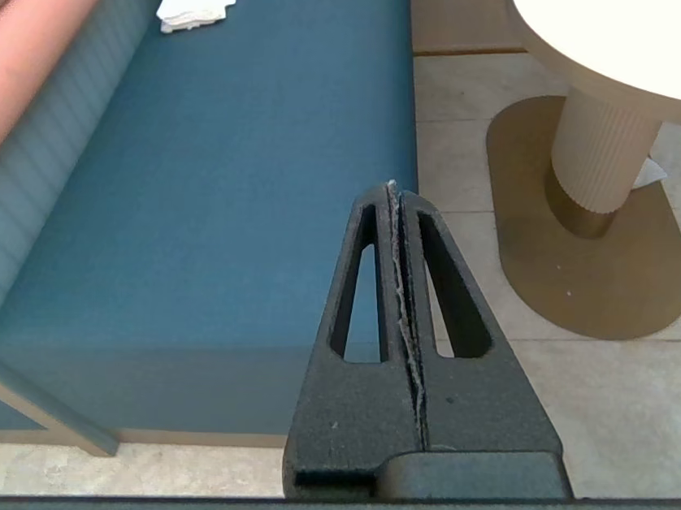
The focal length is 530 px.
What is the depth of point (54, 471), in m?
0.91
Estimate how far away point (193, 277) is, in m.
0.60
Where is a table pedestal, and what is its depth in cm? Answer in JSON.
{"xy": [595, 259], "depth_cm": 106.3}
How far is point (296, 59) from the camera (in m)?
0.86
